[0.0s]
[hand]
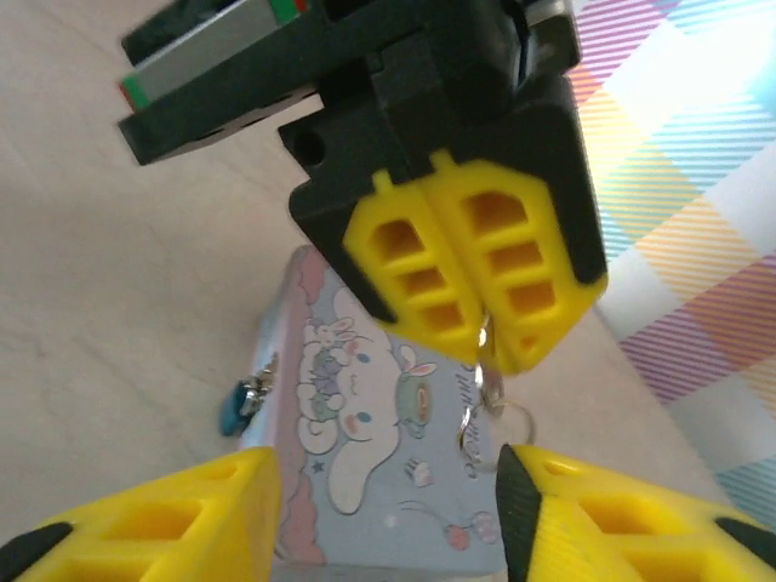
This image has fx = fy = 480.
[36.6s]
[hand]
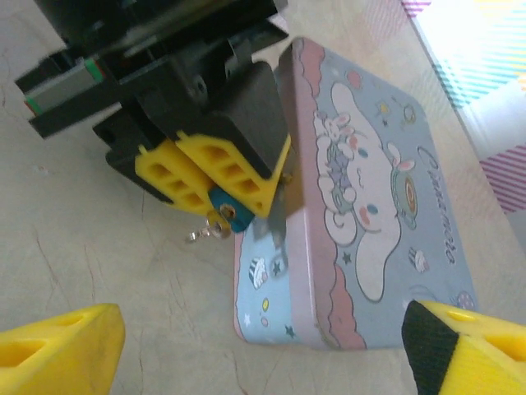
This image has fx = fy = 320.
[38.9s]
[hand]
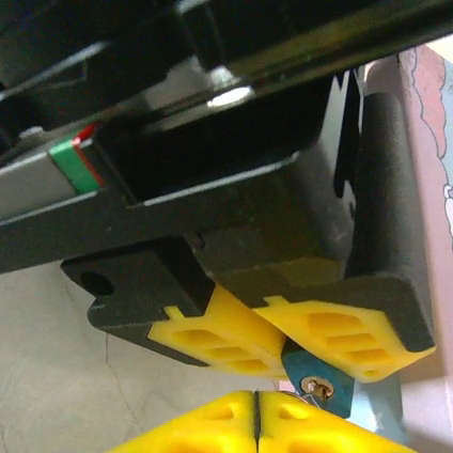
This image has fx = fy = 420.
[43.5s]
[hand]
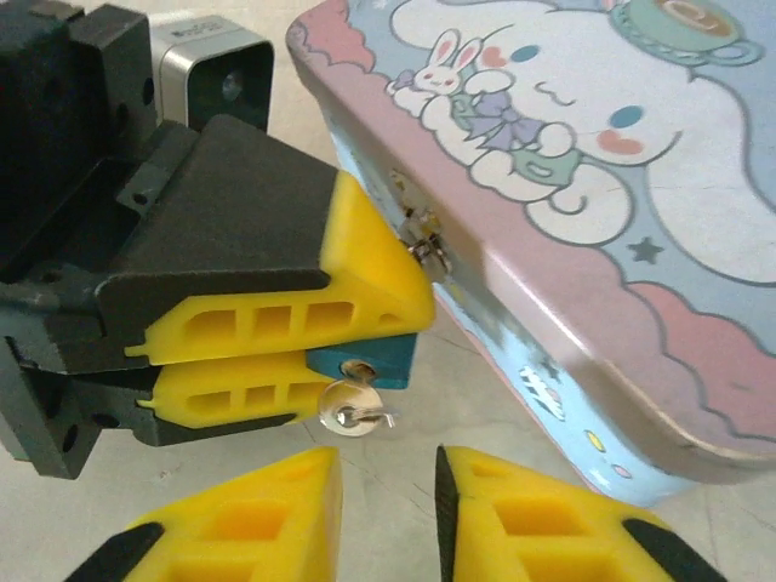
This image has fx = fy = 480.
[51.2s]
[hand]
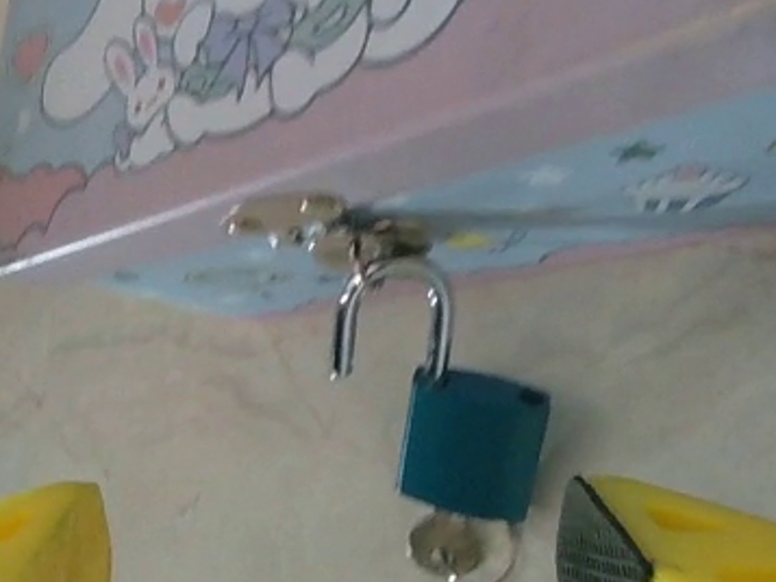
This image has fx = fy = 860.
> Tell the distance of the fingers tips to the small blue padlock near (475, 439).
61 millimetres
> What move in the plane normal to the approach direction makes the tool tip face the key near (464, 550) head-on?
right by 26 millimetres, then down by 60 millimetres
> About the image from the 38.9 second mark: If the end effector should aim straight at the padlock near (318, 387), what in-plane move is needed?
right by 14 millimetres, then up by 1 millimetre
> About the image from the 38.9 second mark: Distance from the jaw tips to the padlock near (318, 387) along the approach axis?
8 millimetres
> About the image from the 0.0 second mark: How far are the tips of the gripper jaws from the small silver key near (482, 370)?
32 millimetres
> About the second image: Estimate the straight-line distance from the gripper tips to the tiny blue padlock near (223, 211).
63 millimetres
